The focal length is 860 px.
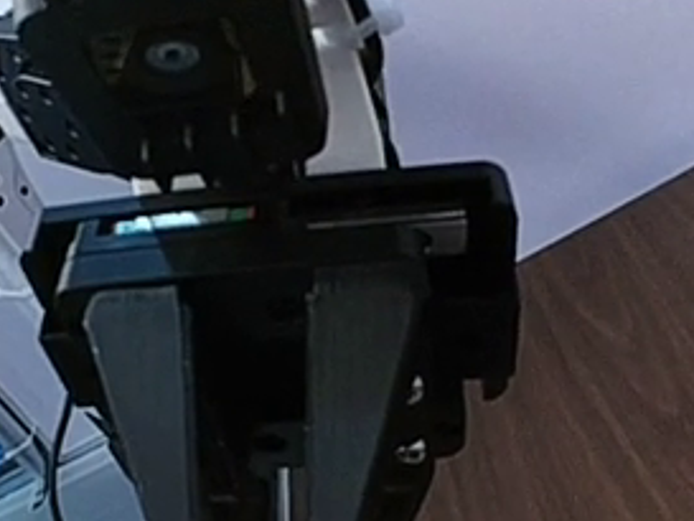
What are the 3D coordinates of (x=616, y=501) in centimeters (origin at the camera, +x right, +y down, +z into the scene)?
(15.7, 13.6, 46.9)

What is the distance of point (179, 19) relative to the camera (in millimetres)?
104

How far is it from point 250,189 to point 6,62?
168mm

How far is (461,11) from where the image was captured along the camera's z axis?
68.3cm

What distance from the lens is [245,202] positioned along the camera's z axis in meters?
0.168

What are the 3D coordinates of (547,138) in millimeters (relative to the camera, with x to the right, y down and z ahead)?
(174, -106, 732)

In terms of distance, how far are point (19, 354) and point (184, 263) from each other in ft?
2.283

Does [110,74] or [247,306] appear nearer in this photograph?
[110,74]

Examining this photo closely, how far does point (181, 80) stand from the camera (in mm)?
117

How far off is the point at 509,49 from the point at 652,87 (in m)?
0.135

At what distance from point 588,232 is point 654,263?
0.294 feet

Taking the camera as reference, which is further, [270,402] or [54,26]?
[270,402]

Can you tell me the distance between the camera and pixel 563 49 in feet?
2.296

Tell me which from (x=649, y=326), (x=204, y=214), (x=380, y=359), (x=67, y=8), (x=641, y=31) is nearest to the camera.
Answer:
(x=67, y=8)

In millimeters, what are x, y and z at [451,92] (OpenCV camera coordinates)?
(88, -140, 711)

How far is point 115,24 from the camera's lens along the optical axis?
0.103 meters

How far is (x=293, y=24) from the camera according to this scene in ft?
0.358

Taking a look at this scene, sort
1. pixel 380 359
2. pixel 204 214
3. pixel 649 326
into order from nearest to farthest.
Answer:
pixel 380 359, pixel 204 214, pixel 649 326

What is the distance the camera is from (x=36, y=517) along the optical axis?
2.593ft

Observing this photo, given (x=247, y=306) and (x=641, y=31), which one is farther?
(x=641, y=31)

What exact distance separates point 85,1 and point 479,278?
105 mm

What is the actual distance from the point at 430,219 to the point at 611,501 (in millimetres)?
364

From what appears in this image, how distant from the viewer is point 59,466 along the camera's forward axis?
84.4 cm
